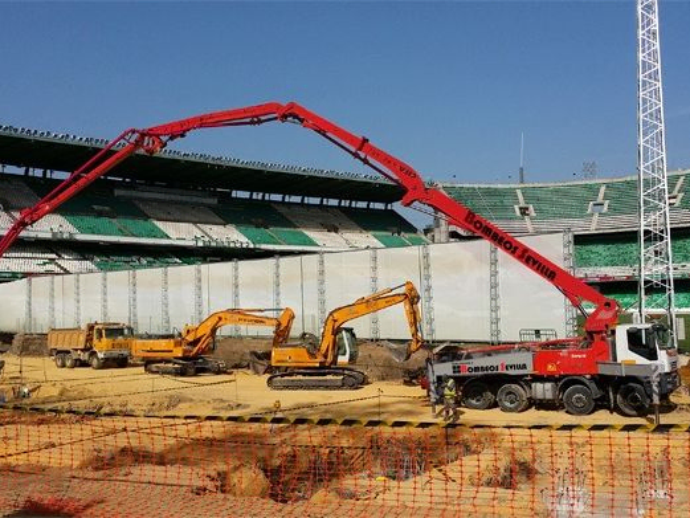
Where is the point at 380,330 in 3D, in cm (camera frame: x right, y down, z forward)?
(153, 306, 3058)

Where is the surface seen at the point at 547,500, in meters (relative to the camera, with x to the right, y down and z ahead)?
(3.01, 3.59, 10.61)

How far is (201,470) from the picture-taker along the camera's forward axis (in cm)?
1197

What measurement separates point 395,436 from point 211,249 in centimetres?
5280

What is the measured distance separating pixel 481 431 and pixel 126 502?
8.38 metres

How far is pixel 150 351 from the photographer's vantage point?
30195 mm

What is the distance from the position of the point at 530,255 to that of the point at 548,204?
5689cm

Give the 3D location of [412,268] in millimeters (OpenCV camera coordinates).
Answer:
(2805, 385, 29654)

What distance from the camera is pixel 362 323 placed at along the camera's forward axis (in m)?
31.1

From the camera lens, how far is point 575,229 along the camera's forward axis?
66986 millimetres

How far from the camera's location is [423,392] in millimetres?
23047

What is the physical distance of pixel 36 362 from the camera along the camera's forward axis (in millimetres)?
39204

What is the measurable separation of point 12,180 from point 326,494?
6162 cm

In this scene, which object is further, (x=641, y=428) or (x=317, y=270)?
(x=317, y=270)

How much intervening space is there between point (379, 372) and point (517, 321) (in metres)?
5.71

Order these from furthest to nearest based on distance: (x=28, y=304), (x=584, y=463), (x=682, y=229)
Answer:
(x=682, y=229) → (x=28, y=304) → (x=584, y=463)

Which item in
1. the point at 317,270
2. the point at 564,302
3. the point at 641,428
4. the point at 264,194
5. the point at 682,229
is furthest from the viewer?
the point at 264,194

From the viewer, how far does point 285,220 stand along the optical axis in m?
75.0

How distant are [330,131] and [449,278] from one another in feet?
30.4

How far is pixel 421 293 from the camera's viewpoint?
28996mm

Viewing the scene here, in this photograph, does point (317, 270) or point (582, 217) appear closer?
point (317, 270)

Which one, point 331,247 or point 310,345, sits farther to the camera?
point 331,247

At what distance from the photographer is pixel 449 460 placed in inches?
560
